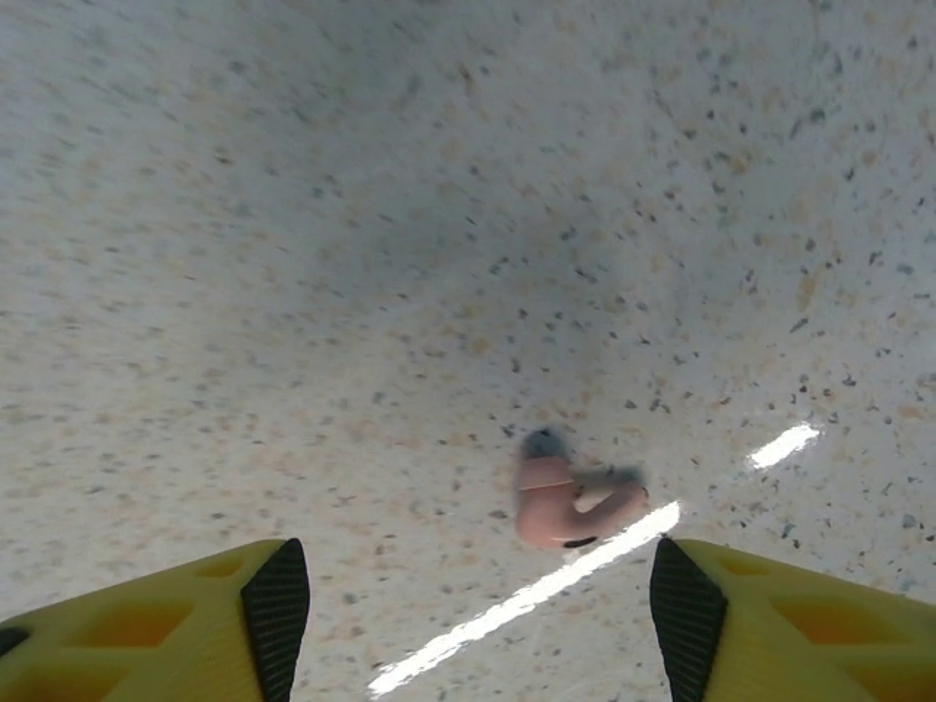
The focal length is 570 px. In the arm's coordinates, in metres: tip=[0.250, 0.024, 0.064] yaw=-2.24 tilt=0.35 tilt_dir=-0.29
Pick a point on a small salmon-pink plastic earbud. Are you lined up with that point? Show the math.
Small salmon-pink plastic earbud: pixel (550, 522)
Spot straight below the gripper: (506, 463)
Error right in the picture ≈ 0.011 m
Error up in the picture ≈ -0.013 m
Picture right, in the arm's axes = (cos(yaw), sin(yaw)) = (cos(-2.24), sin(-2.24)) = (-0.620, -0.784)
Picture up, in the arm's axes = (-sin(yaw), cos(yaw)) = (0.784, -0.620)
Move = error right · picture right + error up · picture up = 0.011 · (-0.620, -0.784) + (-0.013) · (0.784, -0.620) = (-0.017, -0.001) m
Goal = tip + move = (0.250, 0.024) + (-0.017, -0.001) = (0.233, 0.023) m
Distance to move = √((-0.017)² + (-0.001)²) = 0.017 m
Lined up (within 0.02 m)? 0.017 < 0.02, so yes
